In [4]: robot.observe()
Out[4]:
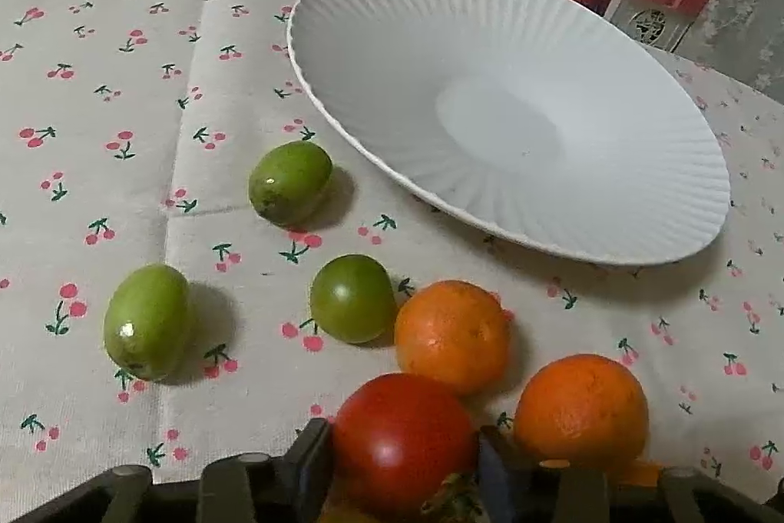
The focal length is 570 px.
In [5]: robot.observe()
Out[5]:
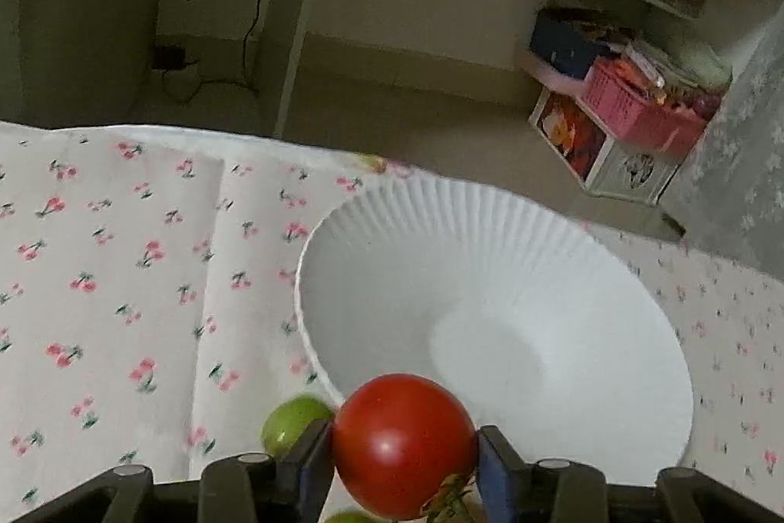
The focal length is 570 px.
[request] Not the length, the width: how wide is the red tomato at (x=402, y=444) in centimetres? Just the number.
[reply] 3.6
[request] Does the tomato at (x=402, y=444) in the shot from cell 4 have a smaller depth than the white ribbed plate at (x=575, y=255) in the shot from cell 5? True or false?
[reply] True.
